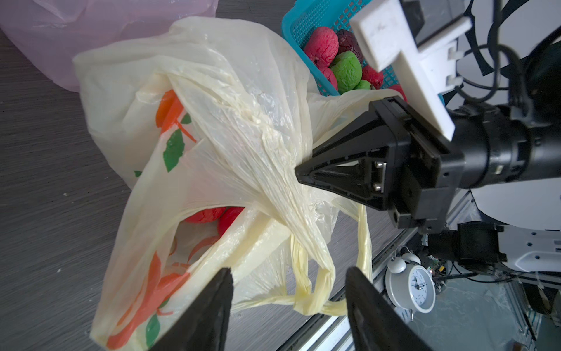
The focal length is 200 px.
Prompt: Give me the range from the camera to the surface at (357, 60). [inches] Tell me briefly.
Response: About 14.8 inches from the camera.

Prompt: Compute the depth of the surface at (365, 99) in camera coordinates. [inches] Tell me briefly.
Response: Its depth is about 7.1 inches.

Prompt: what is distance of the surface at (480, 107) to the camera
[inches] Tell me briefly.
Response: About 5.4 inches from the camera.

Prompt: For the log: distance between the surface at (248, 281) and the surface at (480, 107), in inches? Tell me briefly.
Response: ~8.6 inches

Prompt: depth of the surface at (439, 174)
[inches] Tell me briefly.
Response: The surface at (439, 174) sits about 4.5 inches away.

Prompt: How far from the camera would you say the surface at (248, 281) is, in inches? Tell me briefly.
Response: About 6.9 inches.

